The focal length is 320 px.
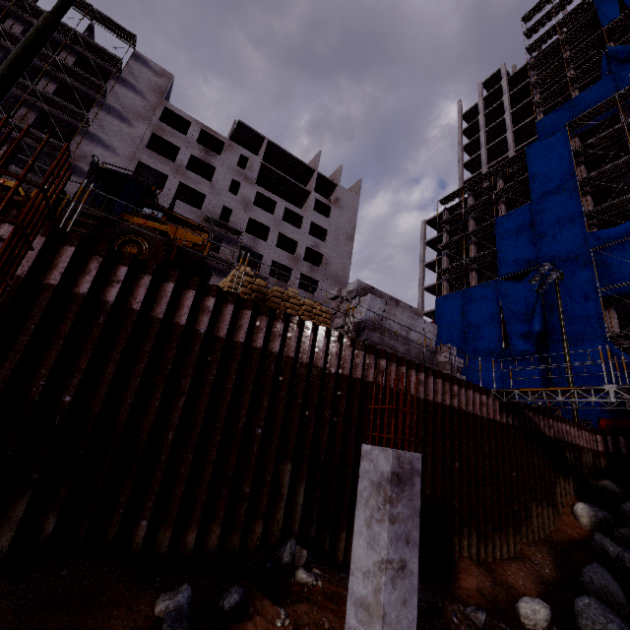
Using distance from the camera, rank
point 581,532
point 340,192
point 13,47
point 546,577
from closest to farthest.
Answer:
1. point 546,577
2. point 581,532
3. point 13,47
4. point 340,192

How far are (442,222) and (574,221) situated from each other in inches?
673

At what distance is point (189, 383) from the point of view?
7176 mm

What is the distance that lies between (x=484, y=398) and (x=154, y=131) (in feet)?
127

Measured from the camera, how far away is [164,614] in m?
4.79

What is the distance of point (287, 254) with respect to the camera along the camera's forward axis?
39.0m

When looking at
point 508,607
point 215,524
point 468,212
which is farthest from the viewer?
point 468,212

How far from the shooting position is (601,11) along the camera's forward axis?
38.8 meters

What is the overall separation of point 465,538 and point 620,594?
4.22m

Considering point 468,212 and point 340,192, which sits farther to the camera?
point 340,192

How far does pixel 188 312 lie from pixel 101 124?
34.1 metres

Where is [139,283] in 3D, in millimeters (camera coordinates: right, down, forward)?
(-3987, -726, 7148)

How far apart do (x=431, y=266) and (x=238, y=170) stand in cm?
3014

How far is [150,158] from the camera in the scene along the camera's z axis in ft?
106

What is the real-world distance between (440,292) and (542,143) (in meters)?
20.7

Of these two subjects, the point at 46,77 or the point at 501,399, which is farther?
the point at 46,77

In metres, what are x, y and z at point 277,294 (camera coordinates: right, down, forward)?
(-1.21, -0.65, 10.09)

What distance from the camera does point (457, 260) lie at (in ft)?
148

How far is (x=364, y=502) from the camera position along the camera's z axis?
433 centimetres

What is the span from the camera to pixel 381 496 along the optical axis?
4.13 m

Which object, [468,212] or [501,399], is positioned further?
[468,212]

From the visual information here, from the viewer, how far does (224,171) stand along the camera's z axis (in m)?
36.7

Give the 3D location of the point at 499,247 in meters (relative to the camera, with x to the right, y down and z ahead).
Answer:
(20.76, -7.59, 35.44)
